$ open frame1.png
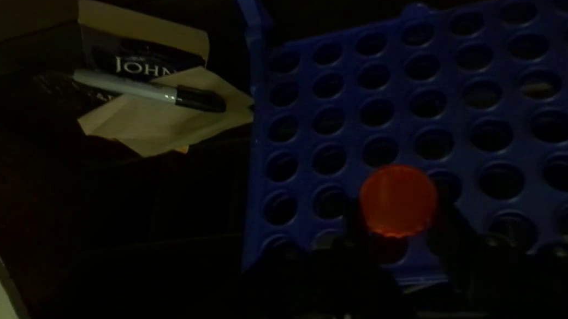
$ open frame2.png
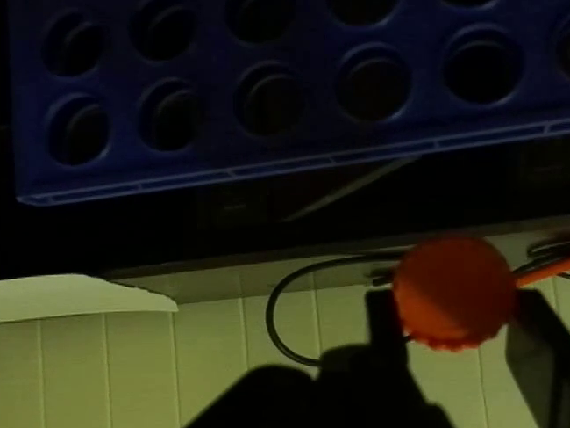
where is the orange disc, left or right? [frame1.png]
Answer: right
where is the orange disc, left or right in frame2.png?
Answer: right
